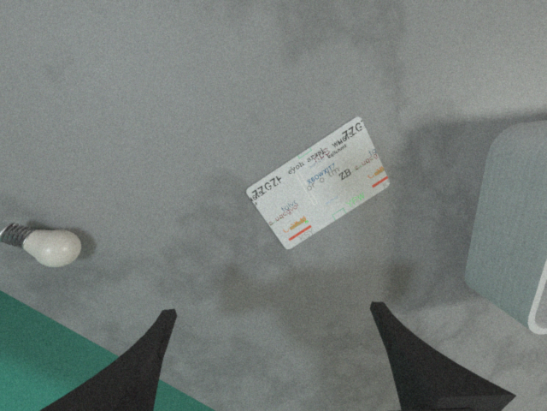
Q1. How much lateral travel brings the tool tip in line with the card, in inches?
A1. 1.3 inches right

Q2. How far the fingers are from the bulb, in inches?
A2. 5.1 inches

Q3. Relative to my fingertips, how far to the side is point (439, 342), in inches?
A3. 6.2 inches right

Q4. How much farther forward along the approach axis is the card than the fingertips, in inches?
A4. 3.1 inches

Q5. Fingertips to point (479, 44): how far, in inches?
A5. 7.8 inches

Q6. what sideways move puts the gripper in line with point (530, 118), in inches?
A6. 7.2 inches right

